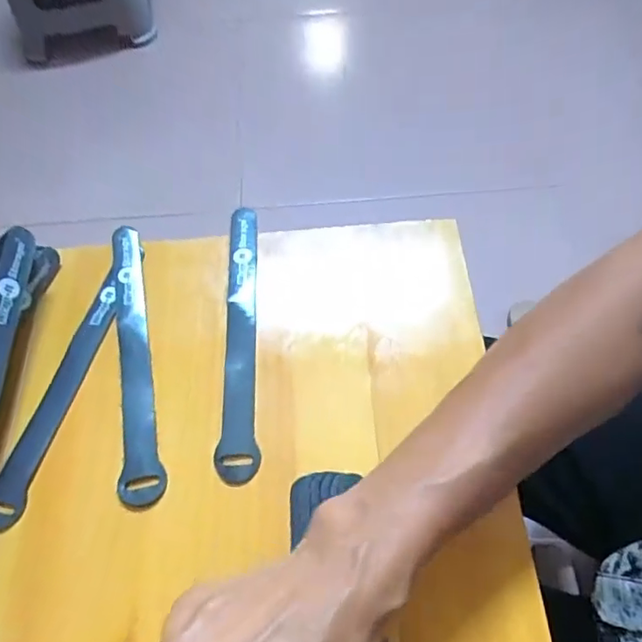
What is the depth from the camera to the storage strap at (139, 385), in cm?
37.0
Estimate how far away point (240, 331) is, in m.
0.37
